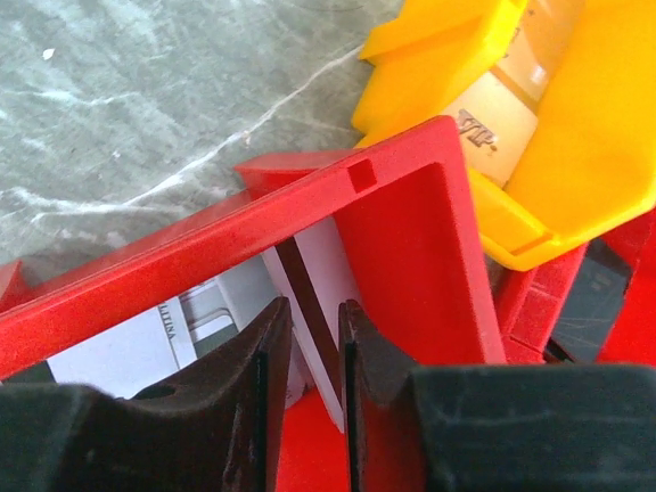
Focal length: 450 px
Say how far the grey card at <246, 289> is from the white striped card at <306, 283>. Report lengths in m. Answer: Around 0.024 metres.
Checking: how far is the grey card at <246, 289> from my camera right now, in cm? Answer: That's 17.9 centimetres.
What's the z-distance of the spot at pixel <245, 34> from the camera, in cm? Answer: 16.8 centimetres, roughly.
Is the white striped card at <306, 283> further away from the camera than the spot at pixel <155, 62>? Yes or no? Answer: Yes.
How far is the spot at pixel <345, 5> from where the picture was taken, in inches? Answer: Around 7.4 inches.
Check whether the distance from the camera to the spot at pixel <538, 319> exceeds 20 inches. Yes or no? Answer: No.
